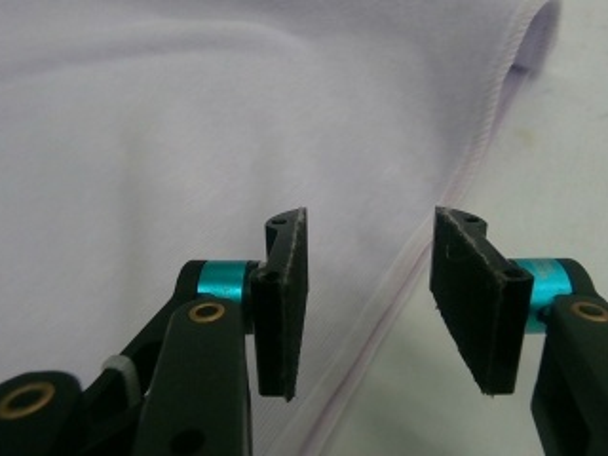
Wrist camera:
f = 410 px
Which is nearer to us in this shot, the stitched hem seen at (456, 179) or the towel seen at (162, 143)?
the stitched hem
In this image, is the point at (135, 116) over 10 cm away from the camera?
yes
